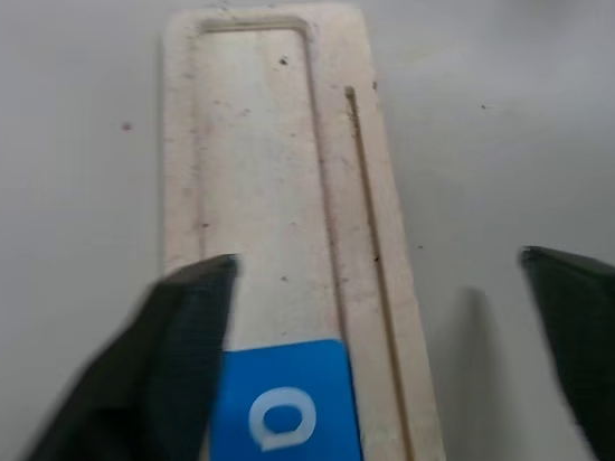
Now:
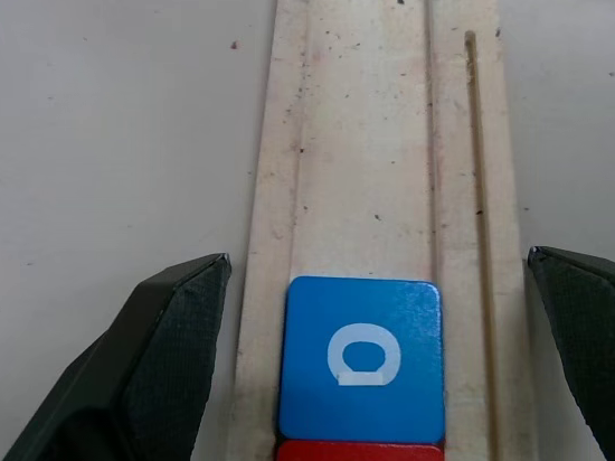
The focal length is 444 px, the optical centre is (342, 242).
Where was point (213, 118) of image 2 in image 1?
[115, 205]
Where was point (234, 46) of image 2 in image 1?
[126, 126]
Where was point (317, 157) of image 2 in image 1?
[220, 230]
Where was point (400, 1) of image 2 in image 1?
[283, 62]
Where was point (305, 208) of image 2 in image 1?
hidden
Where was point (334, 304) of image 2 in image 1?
[249, 376]
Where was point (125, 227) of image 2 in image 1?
[44, 328]
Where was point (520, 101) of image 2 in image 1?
[403, 147]
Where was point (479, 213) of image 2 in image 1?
[376, 260]
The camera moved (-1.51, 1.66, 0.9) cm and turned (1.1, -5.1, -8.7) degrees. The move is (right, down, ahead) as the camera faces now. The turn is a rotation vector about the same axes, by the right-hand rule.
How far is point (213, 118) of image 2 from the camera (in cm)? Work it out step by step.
Match in image 1: (115, 205)
Lens distortion: small
Without the rotation = (115, 205) rotated by (-1.1, 5.1, 8.7) degrees = (170, 185)
Shift in y = 185 − 118 = 67 px
Pixels from centre = 185 − 242 = -57 px
Depth = (focal length × move down − pixels from centre × move ahead) / shift = (444 × 1.66 − (-57) × 0.9) / 67 = (737.04 − (-51.3)) / 67 = 788.34 / 67 = 11.8 cm
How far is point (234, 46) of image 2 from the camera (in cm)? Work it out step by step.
Match in image 1: (126, 126)
Lens distortion: small
Without the rotation = (126, 126) rotated by (-1.1, 5.1, 8.7) degrees = (192, 112)
Shift in y = 112 − 46 = 66 px
Pixels from centre = 112 − 242 = -130 px
Depth = (focal length × move down − pixels from centre × move ahead) / shift = (444 × 1.66 − (-130) × 0.9) / 66 = (737.04 − (-117)) / 66 = 854.04 / 66 = 12.9 cm
